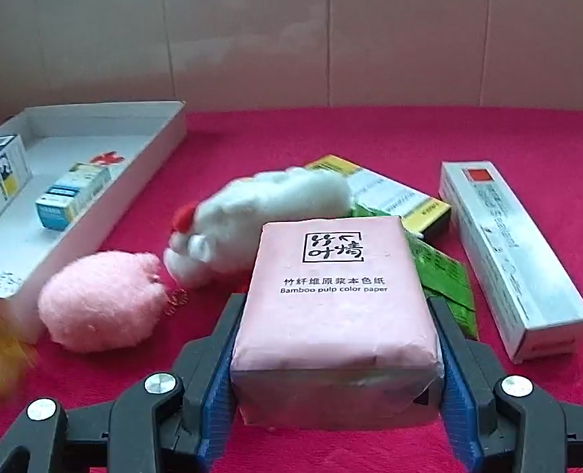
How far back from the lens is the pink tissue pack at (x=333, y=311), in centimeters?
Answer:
Approximately 10.0 cm.
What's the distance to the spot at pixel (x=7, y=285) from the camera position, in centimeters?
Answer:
Approximately 25.9 cm.
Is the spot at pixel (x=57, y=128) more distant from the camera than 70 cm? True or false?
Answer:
False.
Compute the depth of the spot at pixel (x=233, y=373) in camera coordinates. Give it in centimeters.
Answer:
Approximately 9.2 cm.
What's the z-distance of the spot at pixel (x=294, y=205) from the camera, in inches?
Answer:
Approximately 8.0 in.
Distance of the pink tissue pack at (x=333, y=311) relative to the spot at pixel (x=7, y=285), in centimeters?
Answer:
Approximately 27.5 cm.
